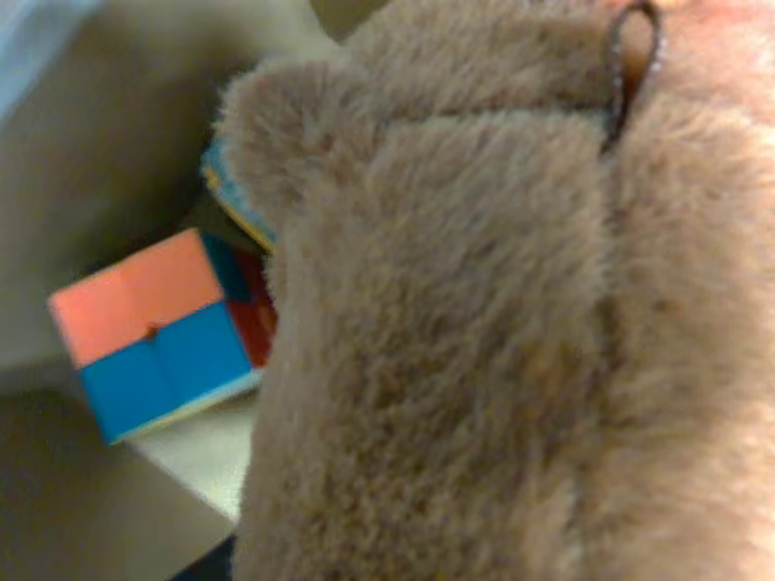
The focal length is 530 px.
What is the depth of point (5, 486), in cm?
14.7
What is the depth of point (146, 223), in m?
0.187
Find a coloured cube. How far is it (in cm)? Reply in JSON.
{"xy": [163, 321], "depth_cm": 15.1}
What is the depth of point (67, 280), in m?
0.170
